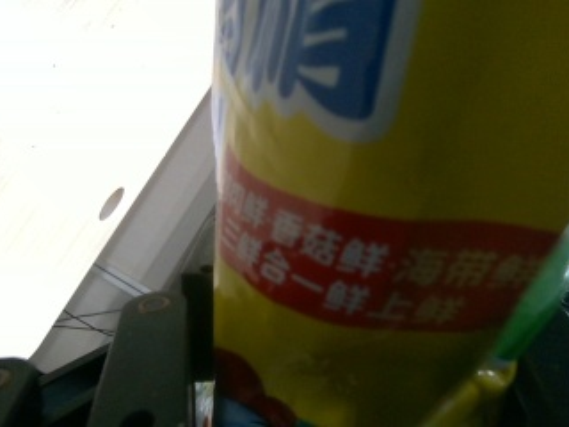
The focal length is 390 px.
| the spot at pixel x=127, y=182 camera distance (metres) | 0.50 |
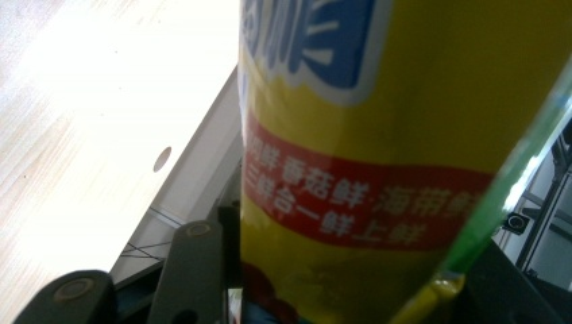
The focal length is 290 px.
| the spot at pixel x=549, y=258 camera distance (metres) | 1.32 |
